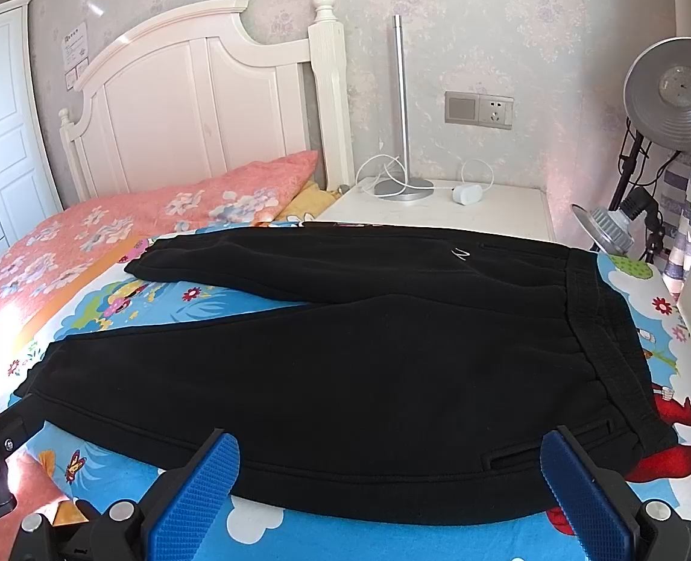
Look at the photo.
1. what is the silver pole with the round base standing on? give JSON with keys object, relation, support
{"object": "silver pole with round base", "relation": "on", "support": "white nightstand"}
2. Not the pixel distance, the real one: how far is the surface at 172,325 from the white nightstand near 450,207? Report lengths in mm. Answer in JSON.
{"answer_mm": 596}
3. Would you say the surface at 442,362 or the surface at 606,158 is farther from the camera? Answer in JSON.
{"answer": "surface at 606,158"}
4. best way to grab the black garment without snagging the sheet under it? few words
Pinch the waistband, lift straight up
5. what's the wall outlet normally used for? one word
Power
